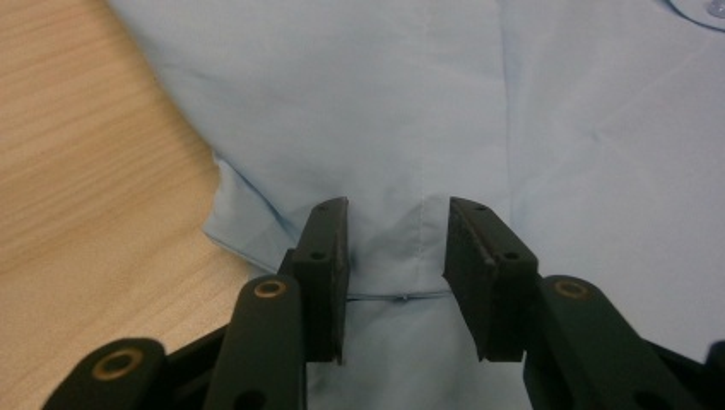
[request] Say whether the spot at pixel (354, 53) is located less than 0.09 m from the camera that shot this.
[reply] No.
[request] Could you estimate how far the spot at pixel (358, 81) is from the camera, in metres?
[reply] 0.115 m.
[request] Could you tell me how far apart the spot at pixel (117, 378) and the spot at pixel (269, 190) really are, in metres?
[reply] 0.056 m.
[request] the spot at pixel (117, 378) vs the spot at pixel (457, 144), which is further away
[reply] The spot at pixel (457, 144).
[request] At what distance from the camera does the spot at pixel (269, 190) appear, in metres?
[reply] 0.099 m.
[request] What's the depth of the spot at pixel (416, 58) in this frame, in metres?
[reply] 0.136 m.
